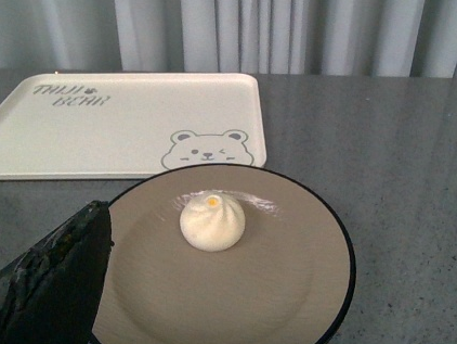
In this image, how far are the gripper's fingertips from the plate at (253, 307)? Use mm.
268 mm
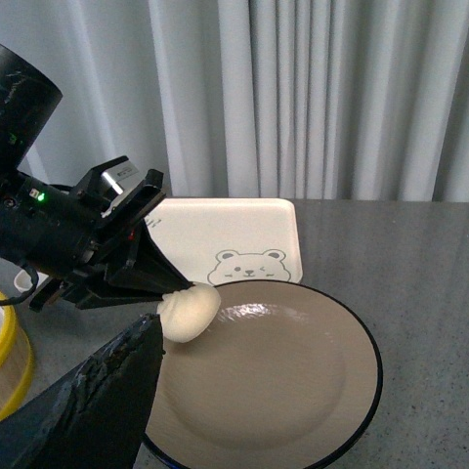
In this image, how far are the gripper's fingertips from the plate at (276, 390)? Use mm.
279 mm
